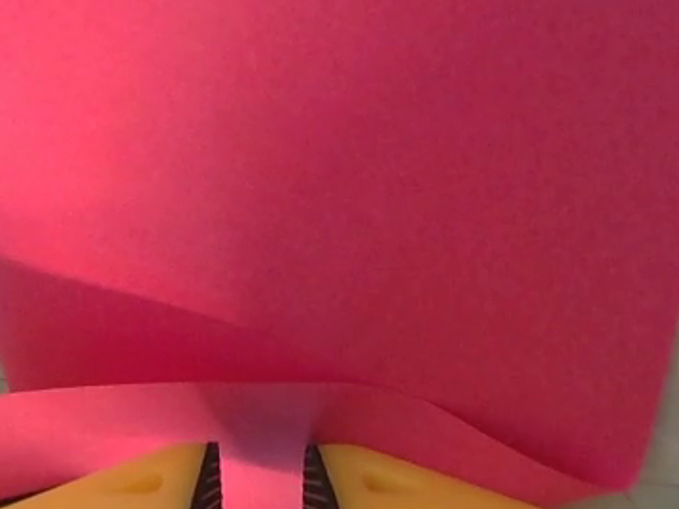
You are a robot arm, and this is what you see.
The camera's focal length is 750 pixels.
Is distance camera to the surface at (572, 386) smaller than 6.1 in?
yes
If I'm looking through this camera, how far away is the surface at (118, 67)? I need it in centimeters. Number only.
7.6
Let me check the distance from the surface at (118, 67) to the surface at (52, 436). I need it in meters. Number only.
0.057
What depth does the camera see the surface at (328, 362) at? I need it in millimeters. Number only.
84
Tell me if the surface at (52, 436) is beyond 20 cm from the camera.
no
